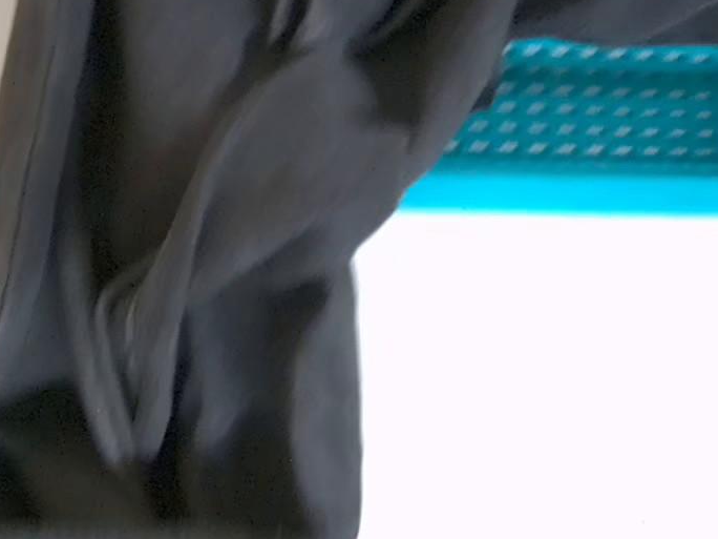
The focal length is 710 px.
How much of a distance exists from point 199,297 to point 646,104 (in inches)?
11.58

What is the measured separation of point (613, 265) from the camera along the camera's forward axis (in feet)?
1.303

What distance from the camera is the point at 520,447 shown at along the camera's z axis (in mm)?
365

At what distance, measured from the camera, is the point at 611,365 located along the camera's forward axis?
0.390 meters

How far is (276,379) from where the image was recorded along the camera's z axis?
21.6cm

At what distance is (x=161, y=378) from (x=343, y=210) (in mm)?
70

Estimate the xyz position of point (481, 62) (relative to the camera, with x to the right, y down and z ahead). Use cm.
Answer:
(3.2, -5.7, 23.2)

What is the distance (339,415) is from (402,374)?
0.418ft

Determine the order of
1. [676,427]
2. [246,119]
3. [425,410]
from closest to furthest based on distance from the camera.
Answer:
[246,119], [425,410], [676,427]

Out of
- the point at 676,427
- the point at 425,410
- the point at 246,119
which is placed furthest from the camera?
the point at 676,427

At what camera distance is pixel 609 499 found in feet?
1.250

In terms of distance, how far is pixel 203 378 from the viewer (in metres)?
0.217

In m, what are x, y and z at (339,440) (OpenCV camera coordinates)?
(-0.007, 0.048, 0.220)

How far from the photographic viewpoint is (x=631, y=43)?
33.2 centimetres

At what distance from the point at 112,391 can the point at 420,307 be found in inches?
6.88

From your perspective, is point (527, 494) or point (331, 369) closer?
point (331, 369)

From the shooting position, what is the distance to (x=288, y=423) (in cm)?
21.5

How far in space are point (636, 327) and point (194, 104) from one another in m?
0.271

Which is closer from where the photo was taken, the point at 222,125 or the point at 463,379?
the point at 222,125

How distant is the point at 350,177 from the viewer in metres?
0.193

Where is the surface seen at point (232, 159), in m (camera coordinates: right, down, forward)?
(-0.034, -0.028, 0.188)

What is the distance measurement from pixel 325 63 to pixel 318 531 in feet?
0.411

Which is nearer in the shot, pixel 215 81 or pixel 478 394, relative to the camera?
pixel 215 81
